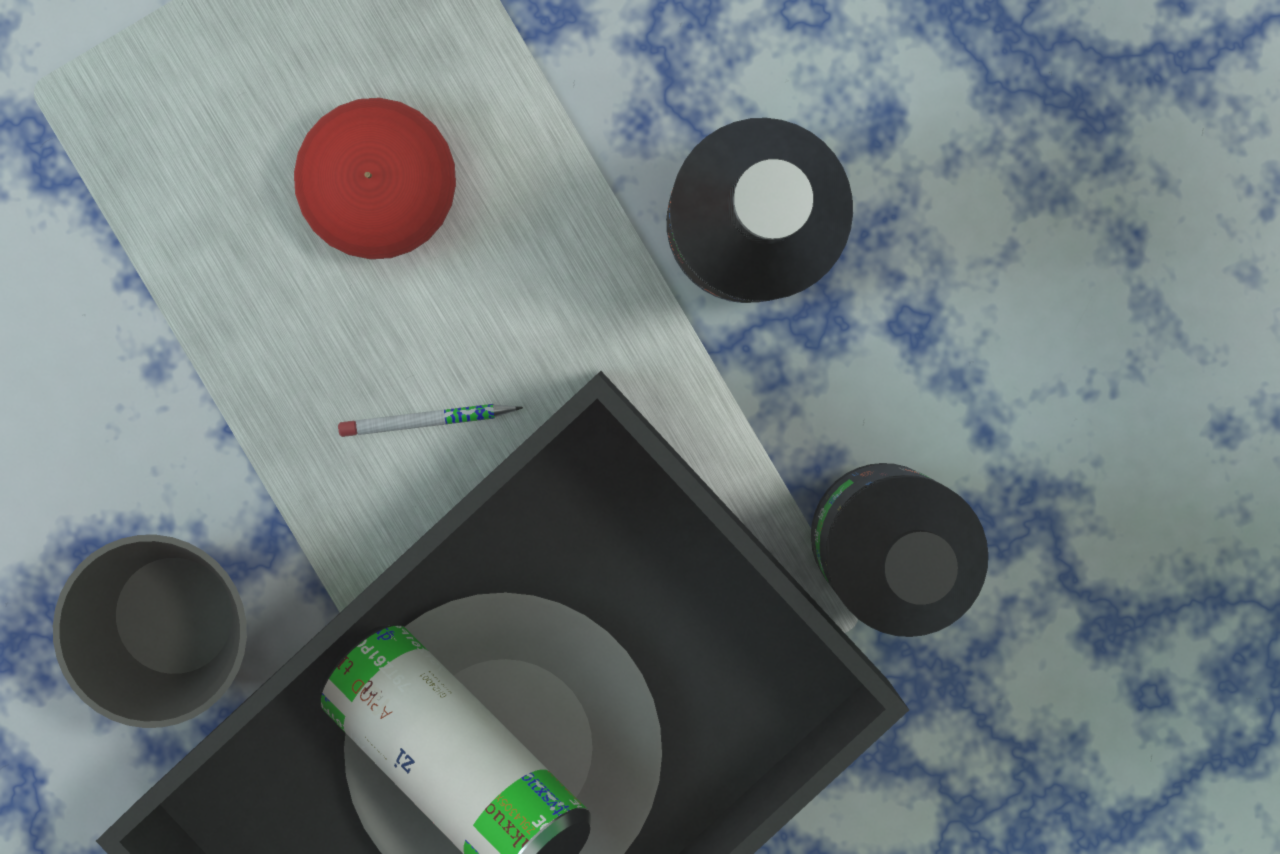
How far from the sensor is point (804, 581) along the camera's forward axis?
1.547 metres

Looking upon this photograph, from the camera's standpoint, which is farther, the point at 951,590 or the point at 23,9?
the point at 23,9

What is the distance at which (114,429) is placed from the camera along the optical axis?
154.7 cm

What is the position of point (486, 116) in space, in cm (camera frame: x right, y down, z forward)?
(-7.2, -14.6, 154.0)

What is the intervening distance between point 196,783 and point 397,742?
0.134 metres

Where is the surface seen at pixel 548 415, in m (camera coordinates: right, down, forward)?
(-0.043, -0.005, 1.544)

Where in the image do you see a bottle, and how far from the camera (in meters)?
(899,549), 1.342 meters

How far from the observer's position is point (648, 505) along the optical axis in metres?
1.543

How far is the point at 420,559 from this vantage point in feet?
4.680

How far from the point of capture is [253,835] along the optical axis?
5.078ft

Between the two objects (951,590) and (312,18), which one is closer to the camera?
(951,590)

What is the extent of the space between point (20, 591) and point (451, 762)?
0.794 ft

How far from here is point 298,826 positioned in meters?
1.548

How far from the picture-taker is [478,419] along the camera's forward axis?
5.049 ft

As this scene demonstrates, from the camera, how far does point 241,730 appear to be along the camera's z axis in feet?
5.072

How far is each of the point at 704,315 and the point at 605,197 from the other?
7.3 centimetres

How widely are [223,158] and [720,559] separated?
0.301 meters
